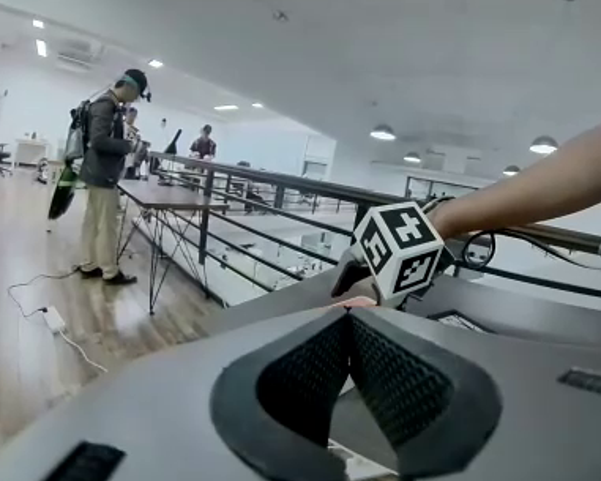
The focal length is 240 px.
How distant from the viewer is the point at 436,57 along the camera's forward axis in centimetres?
263.6

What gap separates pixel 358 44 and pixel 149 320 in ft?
14.271

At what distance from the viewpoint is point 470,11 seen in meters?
1.577

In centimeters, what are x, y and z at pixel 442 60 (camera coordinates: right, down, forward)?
(218.2, -282.6, 264.6)

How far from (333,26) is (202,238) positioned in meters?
3.458

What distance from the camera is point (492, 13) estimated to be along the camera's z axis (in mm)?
1437

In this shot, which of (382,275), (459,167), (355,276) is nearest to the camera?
(382,275)

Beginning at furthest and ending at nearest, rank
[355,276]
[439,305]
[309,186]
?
[309,186] > [439,305] > [355,276]

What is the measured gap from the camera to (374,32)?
2558 millimetres

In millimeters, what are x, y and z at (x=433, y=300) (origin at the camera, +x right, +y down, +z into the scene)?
(391, 197, 658)

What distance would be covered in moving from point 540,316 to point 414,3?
3.499 meters

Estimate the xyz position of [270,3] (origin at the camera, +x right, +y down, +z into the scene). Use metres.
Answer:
(-0.622, -3.345, 2.466)

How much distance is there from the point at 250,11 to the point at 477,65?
11.928ft

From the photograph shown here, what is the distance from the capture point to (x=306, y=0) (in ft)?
7.437

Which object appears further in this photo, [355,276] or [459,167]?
[459,167]

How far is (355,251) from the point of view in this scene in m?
0.330

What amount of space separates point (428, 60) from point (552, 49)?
1.955 meters

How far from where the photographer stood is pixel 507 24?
4.845ft

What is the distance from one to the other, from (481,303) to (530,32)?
3653 mm

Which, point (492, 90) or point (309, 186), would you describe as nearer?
point (309, 186)

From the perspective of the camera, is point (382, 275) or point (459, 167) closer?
point (382, 275)

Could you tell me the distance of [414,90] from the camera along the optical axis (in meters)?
3.734

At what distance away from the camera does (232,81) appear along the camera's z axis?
10.642 feet
